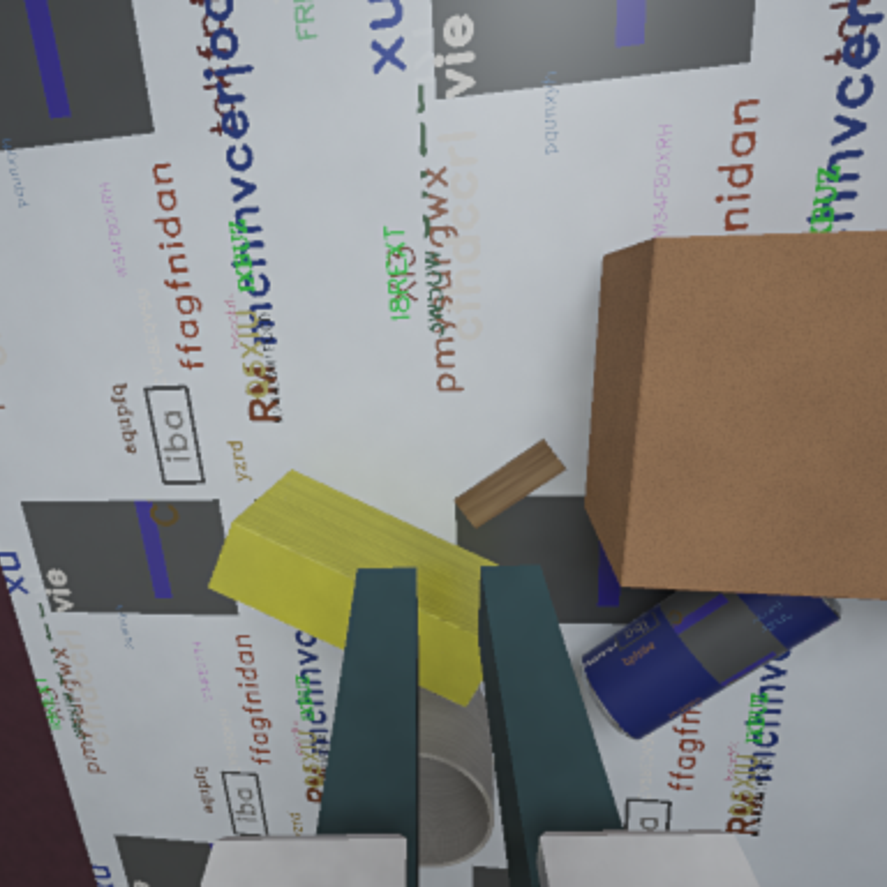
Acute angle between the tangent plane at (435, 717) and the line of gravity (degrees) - 2 degrees
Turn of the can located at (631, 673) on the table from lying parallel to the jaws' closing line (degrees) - 43 degrees
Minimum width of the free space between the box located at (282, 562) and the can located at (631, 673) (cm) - 7 cm
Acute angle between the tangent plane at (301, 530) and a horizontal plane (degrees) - 90 degrees
